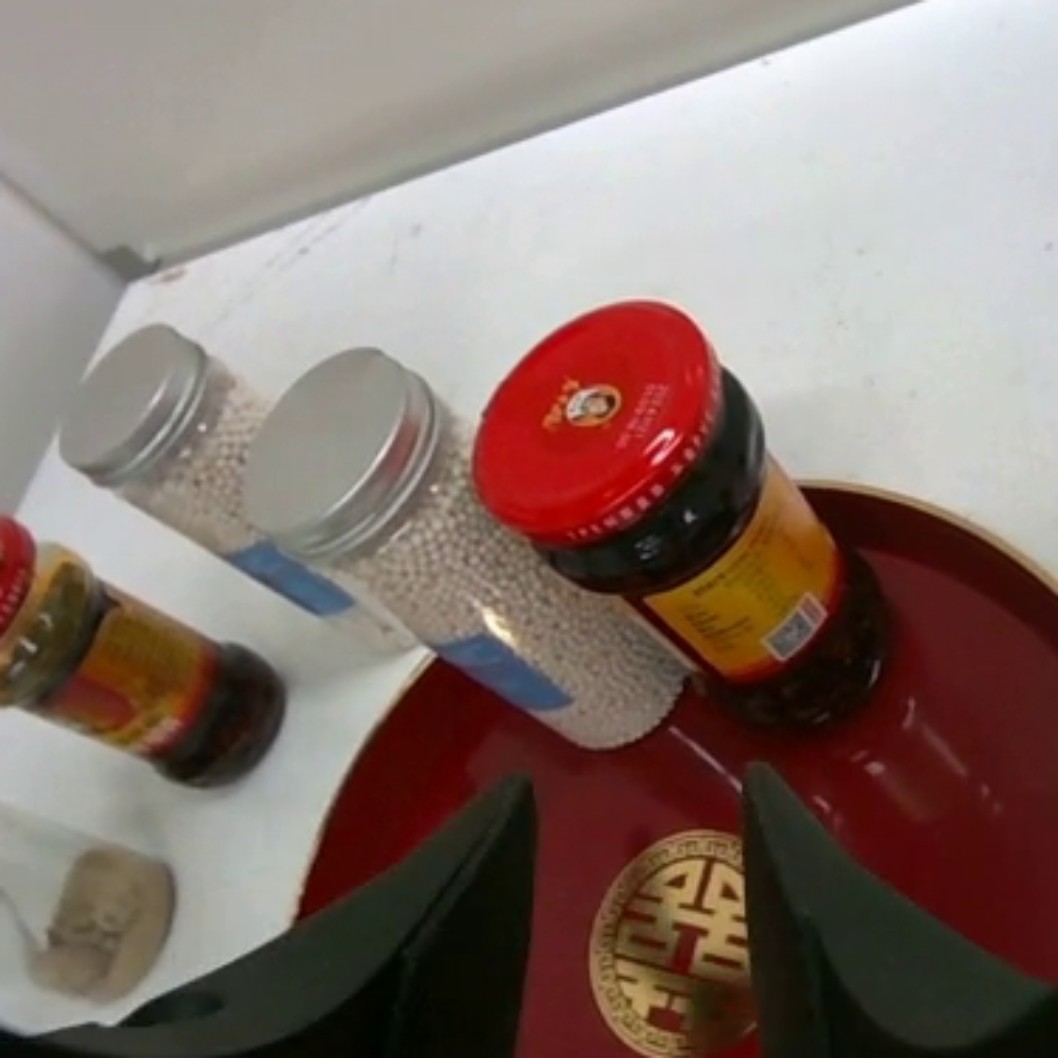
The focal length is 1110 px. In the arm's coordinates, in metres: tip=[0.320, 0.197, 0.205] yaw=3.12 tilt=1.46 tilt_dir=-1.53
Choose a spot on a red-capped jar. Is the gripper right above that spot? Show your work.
Red-capped jar: at (622, 455)
Spot straight below the gripper: (1011, 1054)
Error right in the picture ≈ -0.028 m
Error up in the picture ≈ 0.105 m
Picture right, in the arm's axes = (cos(yaw), sin(yaw)) = (cos(3.12), sin(3.12)) = (-1.000, 0.022)
Picture up, in the arm's axes = (-sin(yaw), cos(yaw)) = (-0.022, -1.000)
Move = error right × picture right + error up × picture up = -0.028 × (-1.000, 0.022) + 0.105 × (-0.022, -1.000) = (0.026, -0.106) m
Goal = tip + move = (0.320, 0.197) + (0.026, -0.106) = (0.346, 0.091) m
Length of the move = √(0.026² + (-0.106)²) = 0.109 m
Lined up (within 0.02 m)? 0.109 ≥ 0.02, so no
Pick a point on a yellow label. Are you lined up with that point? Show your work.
Yellow label: at (746, 616)
Spot straight below the gripper: (1011, 1054)
Error right in the picture ≈ -0.030 m
Error up in the picture ≈ 0.100 m
Picture right, in the arm's axes = (cos(yaw), sin(yaw)) = (cos(3.12), sin(3.12)) = (-1.000, 0.022)
Picture up, in the arm's axes = (-sin(yaw), cos(yaw)) = (-0.022, -1.000)
Move = error right × picture right + error up × picture up = -0.030 × (-1.000, 0.022) + 0.100 × (-0.022, -1.000) = (0.028, -0.101) m
Goal = tip + move = (0.320, 0.197) + (0.028, -0.101) = (0.348, 0.096) m
Length of the move = √(0.028² + (-0.101)²) = 0.105 m
Lined up (within 0.02 m)? 0.105 ≥ 0.02, so no
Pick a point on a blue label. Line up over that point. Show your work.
Blue label: at (483, 658)
Spot straight below the gripper: (1011, 1054)
Error right in the picture ≈ -0.111 m
Error up in the picture ≈ 0.110 m
Picture right, in the arm's axes = (cos(yaw), sin(yaw)) = (cos(3.12), sin(3.12)) = (-1.000, 0.022)
Picture up, in the arm's axes = (-sin(yaw), cos(yaw)) = (-0.022, -1.000)
Move = error right × picture right + error up × picture up = -0.111 × (-1.000, 0.022) + 0.110 × (-0.022, -1.000) = (0.109, -0.112) m
Goal = tip + move = (0.320, 0.197) + (0.109, -0.112) = (0.429, 0.085) m
Length of the move = √(0.109² + (-0.112)²) = 0.156 m
Lined up before moving (within 0.02 m)? 0.156 ≥ 0.02, so no
